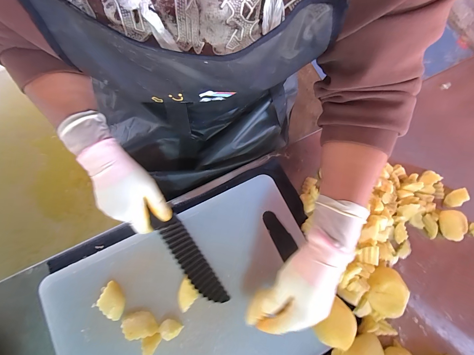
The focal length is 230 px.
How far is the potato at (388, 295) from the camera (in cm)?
35.4
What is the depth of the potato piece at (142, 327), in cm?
32.6
